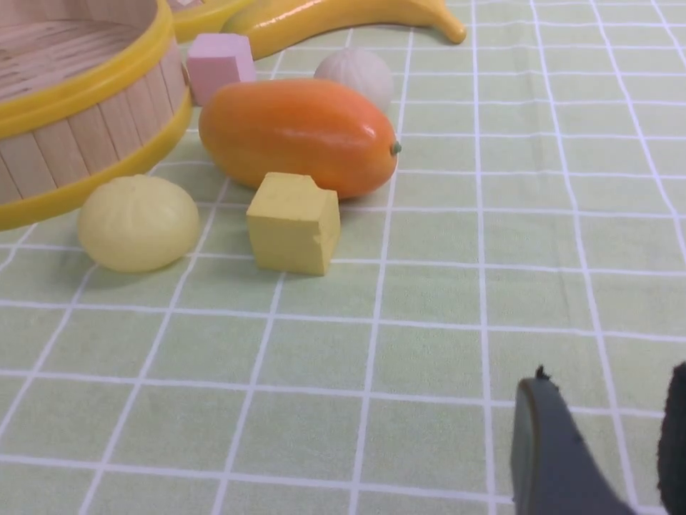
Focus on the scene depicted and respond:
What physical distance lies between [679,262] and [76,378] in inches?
10.73

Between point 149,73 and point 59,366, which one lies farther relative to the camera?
point 149,73

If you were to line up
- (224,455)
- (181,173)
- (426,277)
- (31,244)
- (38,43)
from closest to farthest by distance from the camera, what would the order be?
(224,455), (426,277), (31,244), (181,173), (38,43)

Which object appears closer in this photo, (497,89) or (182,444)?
(182,444)

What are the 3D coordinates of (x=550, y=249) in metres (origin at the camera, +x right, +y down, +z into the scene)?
(0.098, -0.004, 0.306)

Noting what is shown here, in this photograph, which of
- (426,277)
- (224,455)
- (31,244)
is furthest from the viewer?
(31,244)

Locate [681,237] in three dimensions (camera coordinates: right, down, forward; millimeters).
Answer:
(158, -9, 302)

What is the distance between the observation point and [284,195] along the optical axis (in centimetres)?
30.6

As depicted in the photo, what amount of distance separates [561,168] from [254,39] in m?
0.243

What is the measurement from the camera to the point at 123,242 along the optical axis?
0.307 m

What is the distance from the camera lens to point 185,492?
0.240m

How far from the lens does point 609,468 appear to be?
228 mm

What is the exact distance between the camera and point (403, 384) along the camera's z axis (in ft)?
0.861

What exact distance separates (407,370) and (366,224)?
0.307ft

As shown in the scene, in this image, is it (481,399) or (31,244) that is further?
(31,244)

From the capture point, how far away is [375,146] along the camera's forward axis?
319 millimetres

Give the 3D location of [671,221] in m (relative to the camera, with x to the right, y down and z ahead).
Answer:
(0.158, -0.017, 0.311)

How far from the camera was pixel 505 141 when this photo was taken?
37.2 cm

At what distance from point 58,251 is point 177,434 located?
142 mm

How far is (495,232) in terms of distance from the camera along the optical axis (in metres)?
0.319

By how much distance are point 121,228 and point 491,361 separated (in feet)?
0.588

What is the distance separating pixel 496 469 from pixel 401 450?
0.035 m

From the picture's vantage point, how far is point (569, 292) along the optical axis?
28.6 cm
